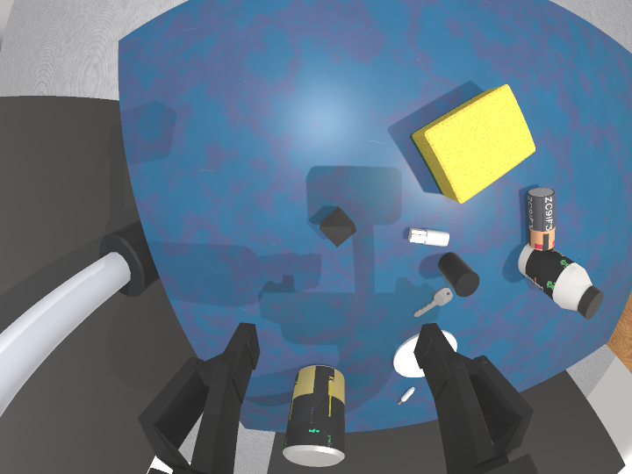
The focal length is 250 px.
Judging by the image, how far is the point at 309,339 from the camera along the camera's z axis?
10.91 inches

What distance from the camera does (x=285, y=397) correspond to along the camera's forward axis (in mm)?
325

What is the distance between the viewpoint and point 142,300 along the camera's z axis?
419 millimetres

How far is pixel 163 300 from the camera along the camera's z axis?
0.49 meters

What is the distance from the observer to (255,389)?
32.4cm

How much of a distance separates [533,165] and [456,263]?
0.481ft

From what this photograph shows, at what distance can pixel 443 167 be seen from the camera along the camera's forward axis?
0.17m

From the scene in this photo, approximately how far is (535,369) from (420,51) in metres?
0.54

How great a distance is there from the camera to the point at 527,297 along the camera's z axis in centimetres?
24.1

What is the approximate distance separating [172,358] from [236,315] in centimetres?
36.7

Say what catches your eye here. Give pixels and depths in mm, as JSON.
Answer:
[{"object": "cylinder", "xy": [458, 274], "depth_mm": 192}, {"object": "cube", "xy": [337, 226], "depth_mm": 205}, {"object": "sponge", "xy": [475, 143], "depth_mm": 155}, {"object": "key", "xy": [438, 299], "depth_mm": 244}, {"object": "bottle", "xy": [561, 280], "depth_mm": 153}, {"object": "plug", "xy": [428, 237], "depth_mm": 213}]

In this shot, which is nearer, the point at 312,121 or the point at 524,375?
the point at 312,121

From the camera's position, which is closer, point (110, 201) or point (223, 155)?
point (223, 155)

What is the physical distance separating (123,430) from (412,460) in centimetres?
63.8

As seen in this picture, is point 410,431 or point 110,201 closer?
point 110,201

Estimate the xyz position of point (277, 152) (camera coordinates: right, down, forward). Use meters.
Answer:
(-0.034, -0.075, 0.209)

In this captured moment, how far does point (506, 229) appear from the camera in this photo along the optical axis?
0.705 ft

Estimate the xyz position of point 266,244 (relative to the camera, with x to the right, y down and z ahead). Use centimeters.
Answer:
(-4.8, 0.7, 23.9)
